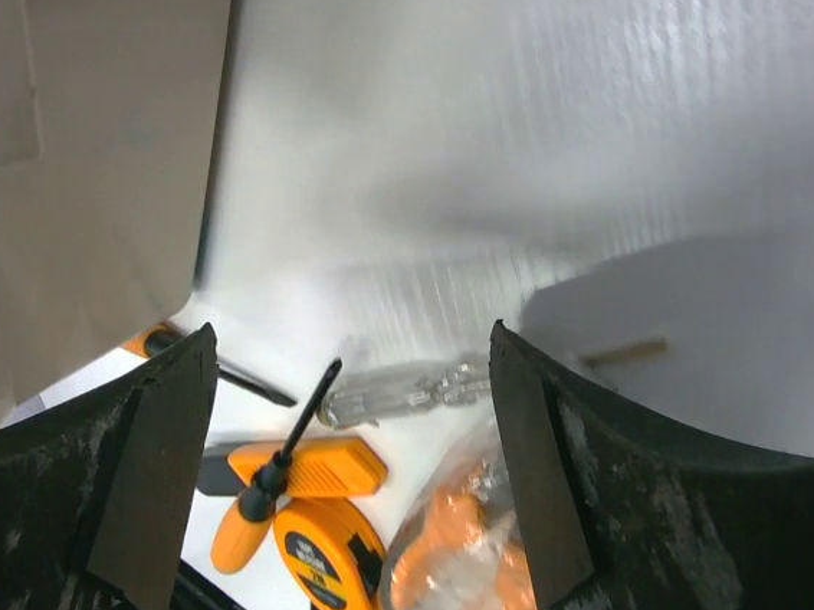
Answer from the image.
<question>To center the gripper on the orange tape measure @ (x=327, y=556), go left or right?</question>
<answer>left</answer>
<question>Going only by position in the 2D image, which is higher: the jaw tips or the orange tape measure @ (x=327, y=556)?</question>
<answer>the jaw tips</answer>
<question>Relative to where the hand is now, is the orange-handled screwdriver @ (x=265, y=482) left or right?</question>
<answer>left</answer>
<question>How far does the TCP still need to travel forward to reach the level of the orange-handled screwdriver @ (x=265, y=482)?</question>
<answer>approx. 0.5 centimeters</answer>
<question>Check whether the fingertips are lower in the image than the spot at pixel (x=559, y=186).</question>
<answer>yes</answer>
